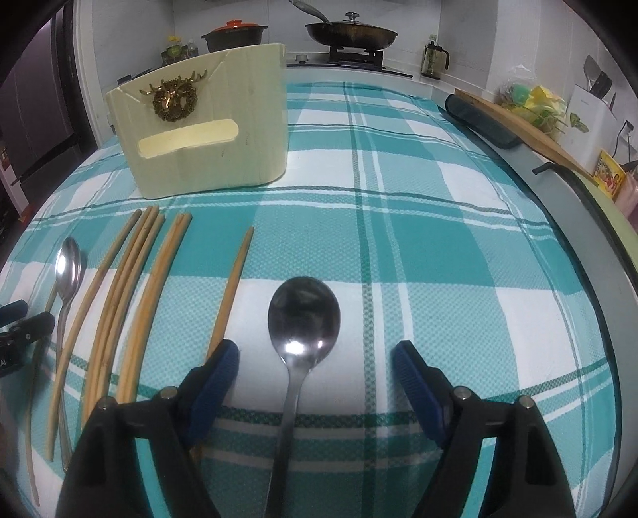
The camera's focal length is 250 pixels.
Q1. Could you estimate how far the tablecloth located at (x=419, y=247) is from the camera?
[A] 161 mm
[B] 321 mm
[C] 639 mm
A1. A

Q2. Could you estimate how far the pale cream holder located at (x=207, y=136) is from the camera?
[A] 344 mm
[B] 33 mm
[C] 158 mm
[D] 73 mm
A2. C

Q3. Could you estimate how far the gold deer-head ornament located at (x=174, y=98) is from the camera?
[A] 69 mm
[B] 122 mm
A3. B

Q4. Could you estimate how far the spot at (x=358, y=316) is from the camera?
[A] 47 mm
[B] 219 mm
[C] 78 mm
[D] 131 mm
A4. D

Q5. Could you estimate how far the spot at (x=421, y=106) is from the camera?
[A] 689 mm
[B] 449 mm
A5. B

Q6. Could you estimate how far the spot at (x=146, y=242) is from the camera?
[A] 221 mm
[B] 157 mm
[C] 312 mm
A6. B

